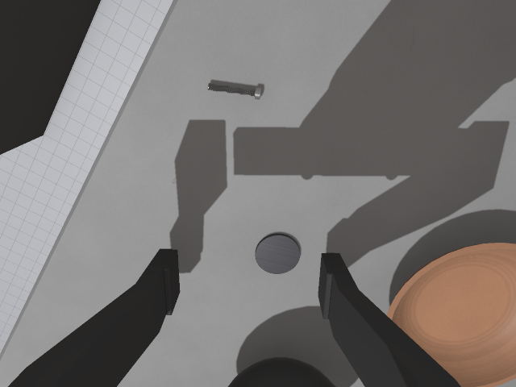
Sideways move to line up with the bowl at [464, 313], please.
Right 10.9 centimeters.

How far do I need to slide sideways to line up with the coin?
Right 1.3 centimeters.

So is the point at [56, 338] left of the fingers, or right of them?
Left.

What is the distance that the fingertips are from the bolt?
Roughly 8.1 centimeters.

